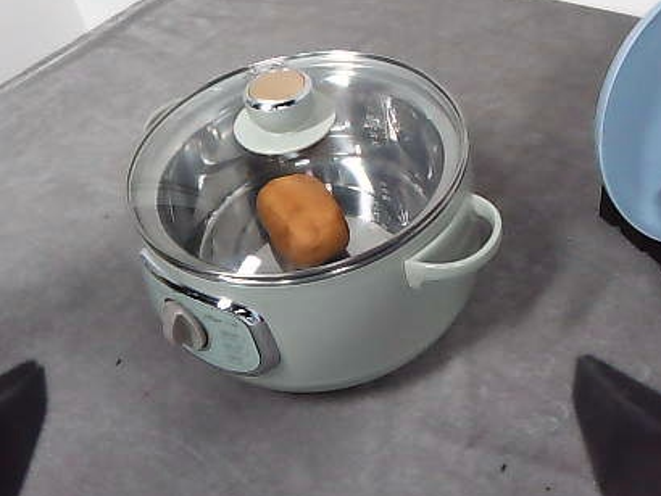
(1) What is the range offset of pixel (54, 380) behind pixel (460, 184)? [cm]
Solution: 10.9
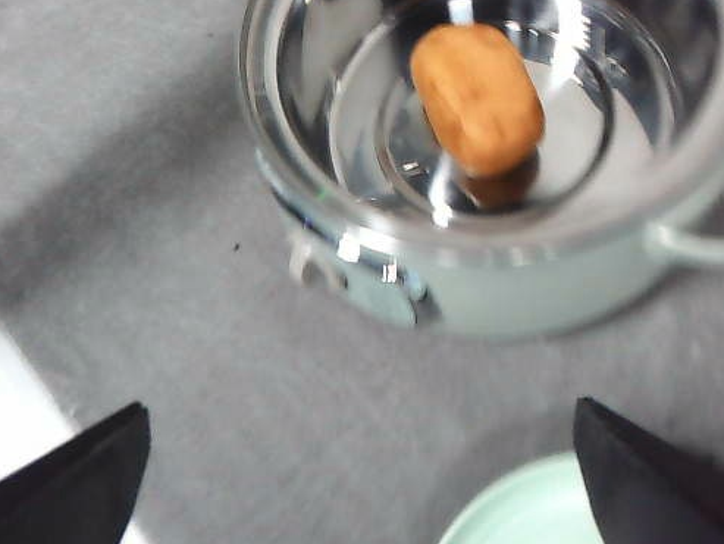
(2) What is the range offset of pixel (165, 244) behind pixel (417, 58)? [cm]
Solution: 9.9
